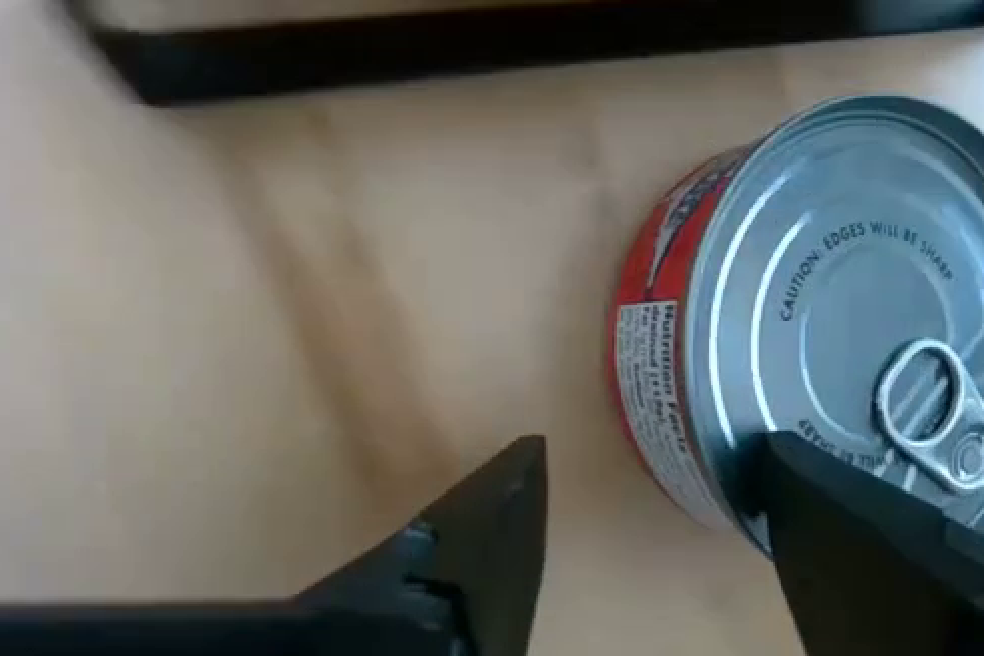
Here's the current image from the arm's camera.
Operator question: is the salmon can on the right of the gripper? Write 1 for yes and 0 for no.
1
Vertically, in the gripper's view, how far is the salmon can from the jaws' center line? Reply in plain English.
About 2.7 centimeters up.
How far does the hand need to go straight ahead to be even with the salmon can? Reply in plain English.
It's 1.0 centimeters.
